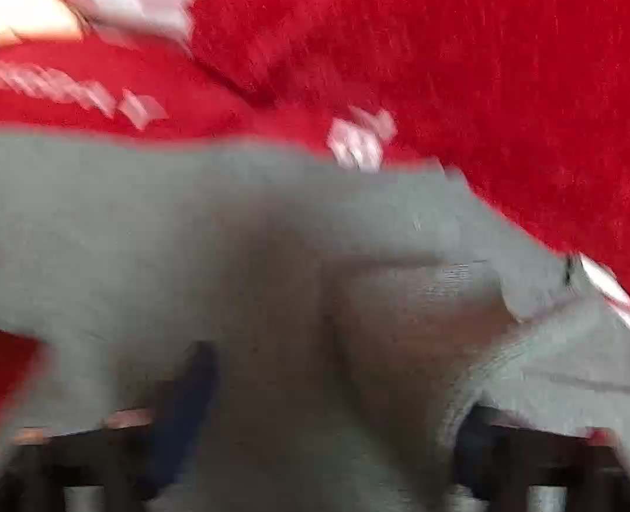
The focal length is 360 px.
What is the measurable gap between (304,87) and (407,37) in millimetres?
92

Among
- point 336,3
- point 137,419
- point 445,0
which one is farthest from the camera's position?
point 336,3

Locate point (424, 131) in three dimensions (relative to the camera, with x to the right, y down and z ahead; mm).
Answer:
(76, -86, 232)

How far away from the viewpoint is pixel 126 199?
0.180 metres

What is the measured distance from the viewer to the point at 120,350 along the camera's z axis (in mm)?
128

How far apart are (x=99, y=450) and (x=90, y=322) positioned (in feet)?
0.282

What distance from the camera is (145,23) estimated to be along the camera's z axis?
0.241 meters

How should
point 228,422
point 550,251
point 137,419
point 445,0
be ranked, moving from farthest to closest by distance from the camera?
1. point 550,251
2. point 445,0
3. point 228,422
4. point 137,419

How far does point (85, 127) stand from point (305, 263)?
0.620ft

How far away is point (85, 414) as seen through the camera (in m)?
0.110

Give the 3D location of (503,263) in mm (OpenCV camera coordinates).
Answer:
(123, 5, 212)

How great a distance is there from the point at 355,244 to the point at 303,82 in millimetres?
142

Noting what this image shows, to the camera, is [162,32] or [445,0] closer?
[445,0]

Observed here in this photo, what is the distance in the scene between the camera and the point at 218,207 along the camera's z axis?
0.612 ft

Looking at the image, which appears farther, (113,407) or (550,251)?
(550,251)

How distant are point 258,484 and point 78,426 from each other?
0.075m

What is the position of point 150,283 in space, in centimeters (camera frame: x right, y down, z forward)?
(-7.4, 1.2, 15.0)

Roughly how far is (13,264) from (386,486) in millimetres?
198

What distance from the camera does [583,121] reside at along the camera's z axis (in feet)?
0.547

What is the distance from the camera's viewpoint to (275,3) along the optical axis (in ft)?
0.681

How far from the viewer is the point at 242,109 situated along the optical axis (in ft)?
0.947

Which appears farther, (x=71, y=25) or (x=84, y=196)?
(x=71, y=25)

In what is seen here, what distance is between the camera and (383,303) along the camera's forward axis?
154 millimetres
